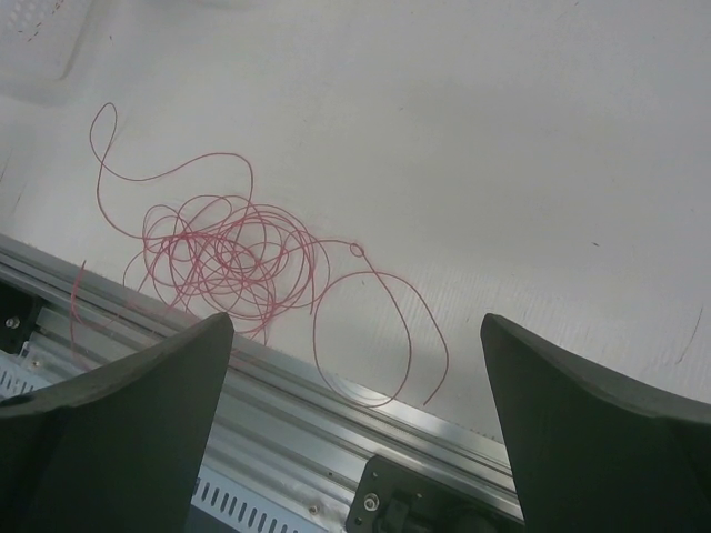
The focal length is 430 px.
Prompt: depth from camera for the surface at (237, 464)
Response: Close to 40.6 centimeters.

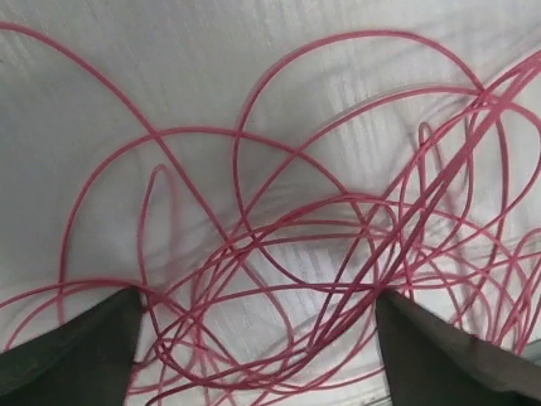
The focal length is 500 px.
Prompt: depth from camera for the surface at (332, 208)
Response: Close to 14.6 centimeters.

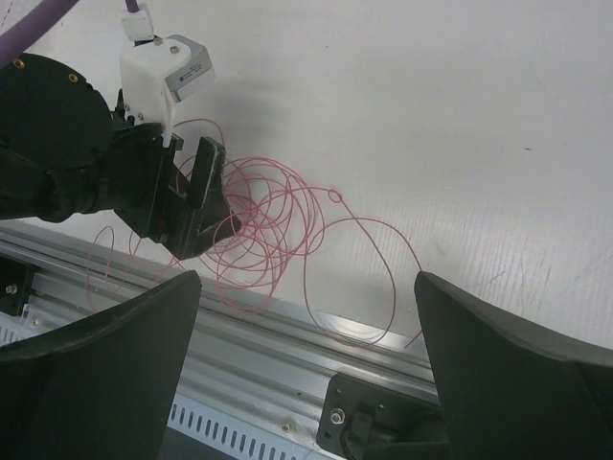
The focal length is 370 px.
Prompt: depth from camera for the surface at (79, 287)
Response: Close to 45.5 centimeters.

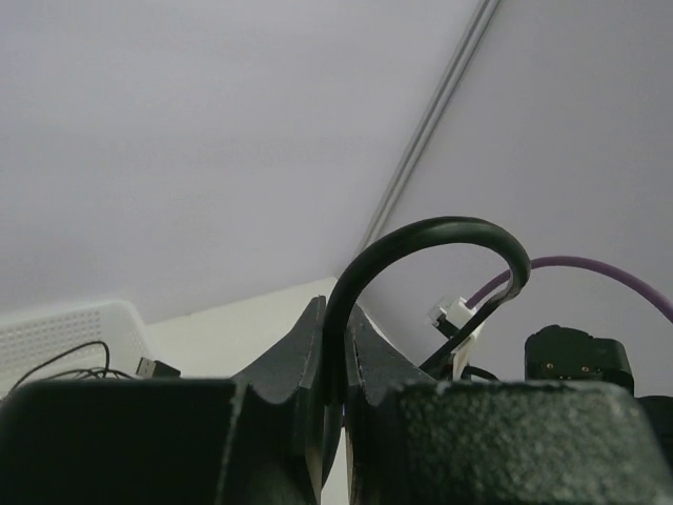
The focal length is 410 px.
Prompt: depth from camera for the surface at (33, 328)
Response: Close to 61.5 centimeters.

